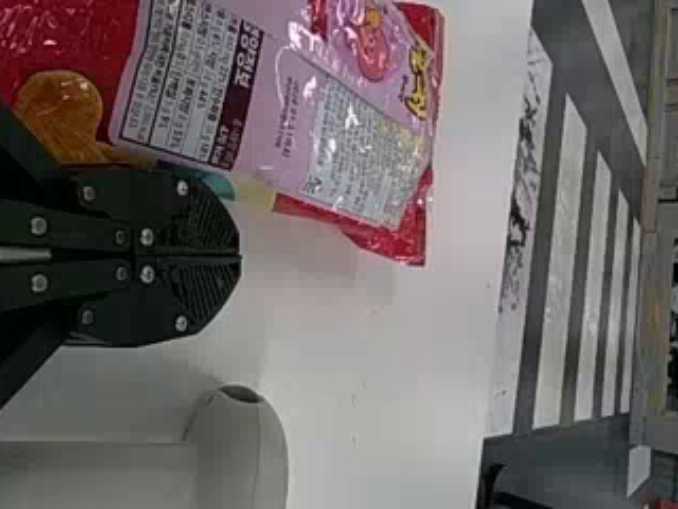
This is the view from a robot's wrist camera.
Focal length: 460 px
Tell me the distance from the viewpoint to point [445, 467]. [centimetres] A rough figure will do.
41 centimeters

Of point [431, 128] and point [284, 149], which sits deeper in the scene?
Point [431, 128]

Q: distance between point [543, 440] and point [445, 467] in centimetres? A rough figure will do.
288 centimeters

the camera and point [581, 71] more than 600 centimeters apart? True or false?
False

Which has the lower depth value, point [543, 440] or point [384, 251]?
Point [384, 251]

